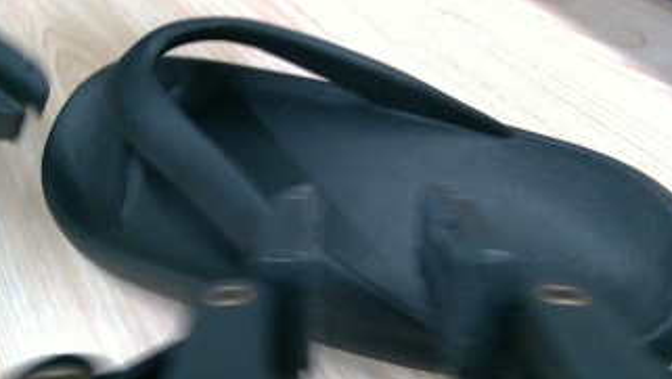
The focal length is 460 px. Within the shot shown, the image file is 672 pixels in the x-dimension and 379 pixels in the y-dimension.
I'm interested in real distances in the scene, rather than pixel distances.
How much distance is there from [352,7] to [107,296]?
0.20 m

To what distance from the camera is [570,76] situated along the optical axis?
0.21 m

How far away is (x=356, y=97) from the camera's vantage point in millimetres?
211

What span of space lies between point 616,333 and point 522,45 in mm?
191

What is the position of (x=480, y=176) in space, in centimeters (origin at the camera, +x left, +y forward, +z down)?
(-5.7, 17.9, -0.5)

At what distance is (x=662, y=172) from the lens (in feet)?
0.59

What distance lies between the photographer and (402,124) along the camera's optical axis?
0.20 meters

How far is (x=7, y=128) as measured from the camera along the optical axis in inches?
6.48

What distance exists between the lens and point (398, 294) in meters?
0.17

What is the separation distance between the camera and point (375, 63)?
199mm

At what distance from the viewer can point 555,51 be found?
0.711 feet

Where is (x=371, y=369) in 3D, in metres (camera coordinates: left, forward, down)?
(-0.013, 0.167, 0.067)

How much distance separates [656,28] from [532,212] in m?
0.12

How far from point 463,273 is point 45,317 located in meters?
0.20

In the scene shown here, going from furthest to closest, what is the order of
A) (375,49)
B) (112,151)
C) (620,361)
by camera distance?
(375,49) → (112,151) → (620,361)

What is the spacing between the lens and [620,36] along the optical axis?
0.21 metres

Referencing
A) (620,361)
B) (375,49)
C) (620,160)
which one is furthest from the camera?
(375,49)

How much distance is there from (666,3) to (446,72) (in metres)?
0.11

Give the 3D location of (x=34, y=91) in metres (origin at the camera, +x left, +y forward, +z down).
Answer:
(0.116, 0.173, -0.038)

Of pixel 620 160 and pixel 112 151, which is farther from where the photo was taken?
pixel 112 151

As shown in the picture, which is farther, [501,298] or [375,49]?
[375,49]

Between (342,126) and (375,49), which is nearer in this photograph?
(342,126)

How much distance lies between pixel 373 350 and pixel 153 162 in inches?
4.24
